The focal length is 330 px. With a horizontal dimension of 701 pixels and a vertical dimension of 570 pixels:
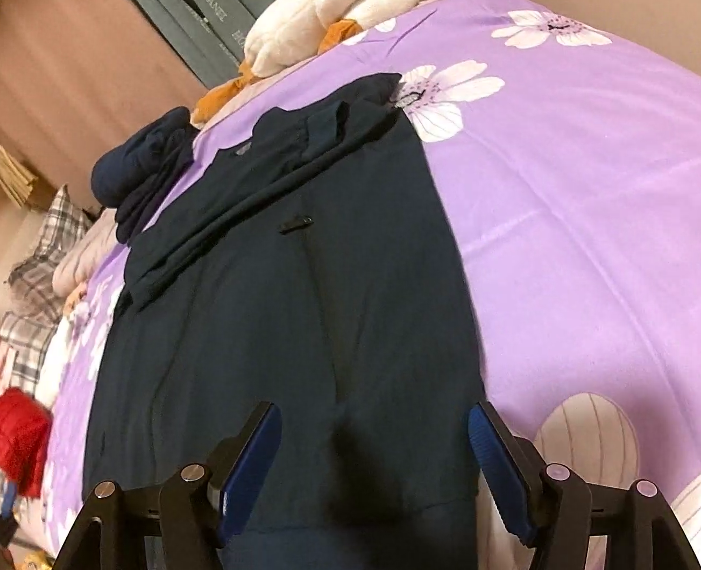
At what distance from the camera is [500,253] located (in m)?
0.167

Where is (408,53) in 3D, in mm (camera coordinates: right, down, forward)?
(92, -419, 475)

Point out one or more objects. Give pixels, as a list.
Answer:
- grey-green curtain (190,0)

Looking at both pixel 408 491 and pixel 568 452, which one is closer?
pixel 568 452

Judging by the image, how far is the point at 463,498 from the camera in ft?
0.336

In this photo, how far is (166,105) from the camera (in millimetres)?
1140

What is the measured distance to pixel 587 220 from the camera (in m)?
0.148

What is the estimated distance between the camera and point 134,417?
0.260 m

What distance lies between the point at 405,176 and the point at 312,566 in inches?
10.19

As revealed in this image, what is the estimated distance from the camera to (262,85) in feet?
2.194

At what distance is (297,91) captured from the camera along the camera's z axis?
580 mm

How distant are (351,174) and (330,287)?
0.125 meters

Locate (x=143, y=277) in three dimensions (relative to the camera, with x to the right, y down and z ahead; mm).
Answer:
(-292, -17, 397)

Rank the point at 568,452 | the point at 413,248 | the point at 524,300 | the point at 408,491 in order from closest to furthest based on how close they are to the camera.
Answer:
1. the point at 568,452
2. the point at 408,491
3. the point at 524,300
4. the point at 413,248

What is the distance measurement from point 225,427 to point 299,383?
0.215ft

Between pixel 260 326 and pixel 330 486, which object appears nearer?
pixel 330 486

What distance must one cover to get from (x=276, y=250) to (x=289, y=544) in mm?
216

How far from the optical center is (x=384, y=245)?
20.7 cm
